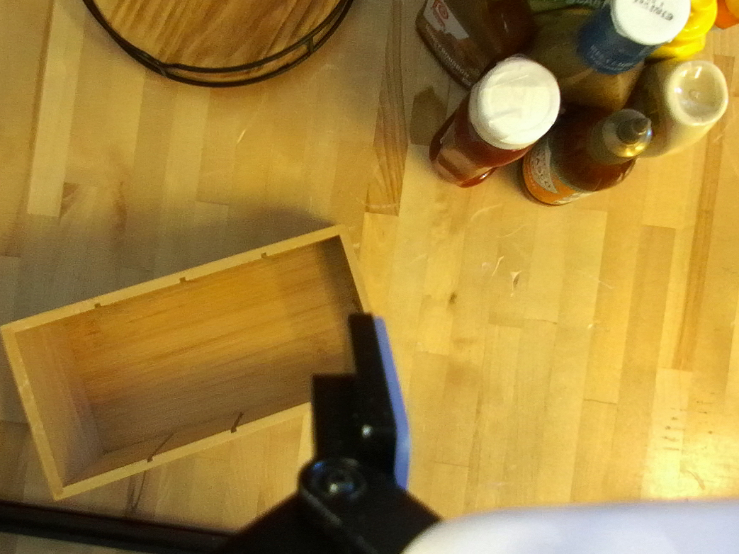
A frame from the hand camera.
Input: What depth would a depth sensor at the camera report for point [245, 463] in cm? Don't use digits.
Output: Sixty-one centimetres.
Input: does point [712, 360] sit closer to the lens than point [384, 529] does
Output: Nope.
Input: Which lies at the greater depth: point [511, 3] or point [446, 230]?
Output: Point [446, 230].
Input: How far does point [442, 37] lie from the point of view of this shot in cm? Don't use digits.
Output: Fifty-eight centimetres.
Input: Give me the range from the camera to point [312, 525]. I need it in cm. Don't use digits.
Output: Ten centimetres.
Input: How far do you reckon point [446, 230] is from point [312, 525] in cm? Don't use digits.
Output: Fifty-three centimetres.
